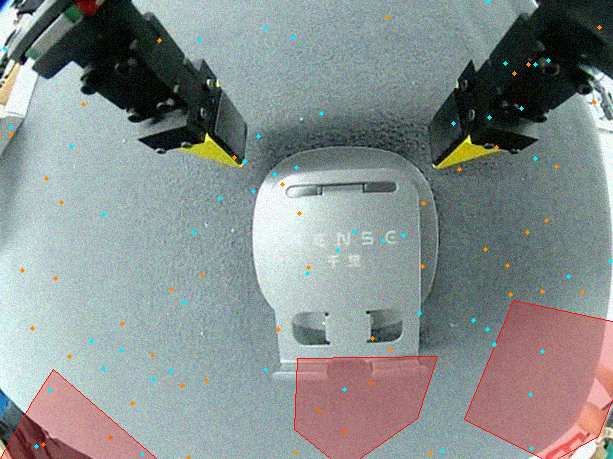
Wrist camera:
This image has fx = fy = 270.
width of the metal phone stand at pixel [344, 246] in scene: 8 cm.
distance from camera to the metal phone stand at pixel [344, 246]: 10 cm.
